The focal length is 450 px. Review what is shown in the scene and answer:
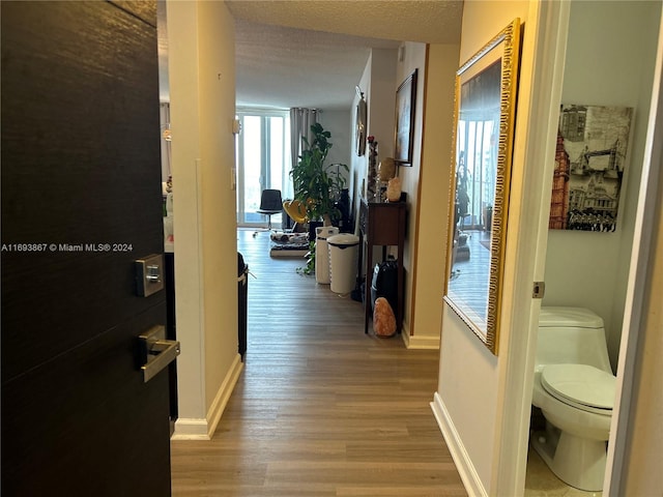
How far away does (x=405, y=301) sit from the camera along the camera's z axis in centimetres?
371

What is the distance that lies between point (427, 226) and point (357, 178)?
2.74 meters

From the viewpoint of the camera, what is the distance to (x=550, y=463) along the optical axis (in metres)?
2.04

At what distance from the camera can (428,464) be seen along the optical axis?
205cm

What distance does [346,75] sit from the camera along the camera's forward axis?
5.46 metres

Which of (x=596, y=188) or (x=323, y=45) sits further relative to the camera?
(x=323, y=45)

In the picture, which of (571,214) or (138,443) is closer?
(138,443)

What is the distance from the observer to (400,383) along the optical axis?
285cm

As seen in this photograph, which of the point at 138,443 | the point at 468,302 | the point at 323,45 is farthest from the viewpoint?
the point at 323,45

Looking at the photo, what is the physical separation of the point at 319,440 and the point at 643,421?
61.5 inches

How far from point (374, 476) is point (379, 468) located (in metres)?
0.06

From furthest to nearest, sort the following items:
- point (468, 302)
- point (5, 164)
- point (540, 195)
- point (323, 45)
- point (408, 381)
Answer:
point (323, 45) → point (408, 381) → point (468, 302) → point (540, 195) → point (5, 164)

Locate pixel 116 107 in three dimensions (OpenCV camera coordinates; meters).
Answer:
(-0.41, -0.27, 0.87)

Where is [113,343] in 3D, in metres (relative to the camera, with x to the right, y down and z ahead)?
(-0.43, 0.19, 0.89)

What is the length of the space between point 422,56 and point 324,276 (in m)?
2.74

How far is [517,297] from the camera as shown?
59.3 inches

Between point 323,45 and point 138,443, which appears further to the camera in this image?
point 323,45

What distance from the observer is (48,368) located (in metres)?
0.73

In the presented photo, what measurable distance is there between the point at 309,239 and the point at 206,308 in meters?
5.17

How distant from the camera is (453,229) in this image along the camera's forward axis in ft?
7.25

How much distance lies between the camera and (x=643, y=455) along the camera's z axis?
0.95 m

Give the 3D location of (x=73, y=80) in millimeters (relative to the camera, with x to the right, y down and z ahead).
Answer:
(-424, -276, 746)

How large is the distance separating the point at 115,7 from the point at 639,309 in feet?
3.94
